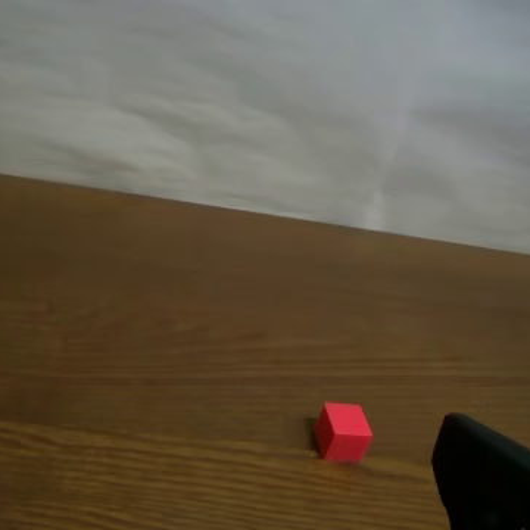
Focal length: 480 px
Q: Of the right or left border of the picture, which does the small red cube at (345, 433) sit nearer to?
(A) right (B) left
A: (A) right
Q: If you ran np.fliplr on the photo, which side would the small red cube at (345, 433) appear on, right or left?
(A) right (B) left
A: (B) left
